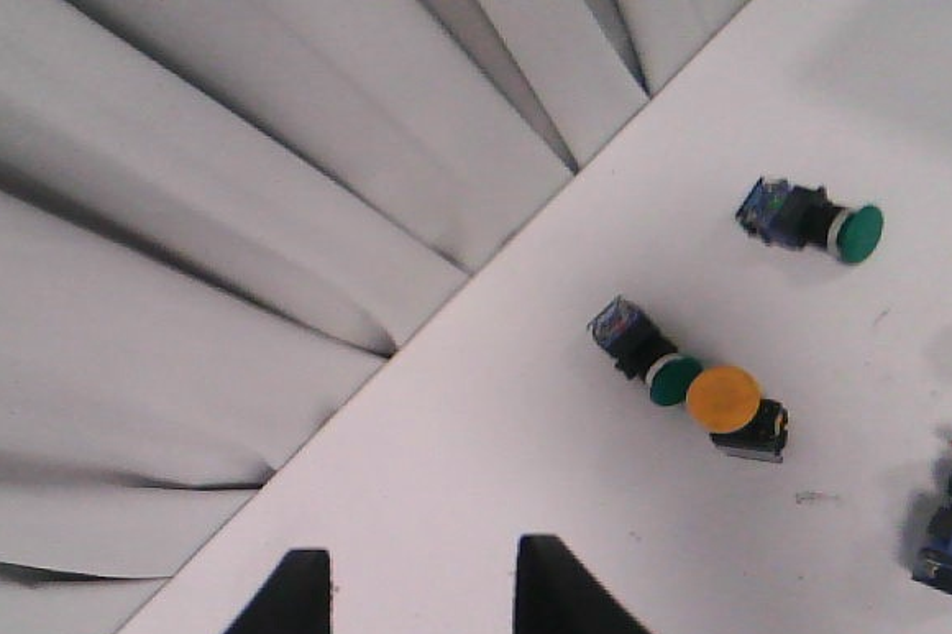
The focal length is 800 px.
Horizontal centring requires the green cap at (x=862, y=229) to move toward the left.
Vertical direction in the photo, the green cap at (x=862, y=229) to the yellow button: down.
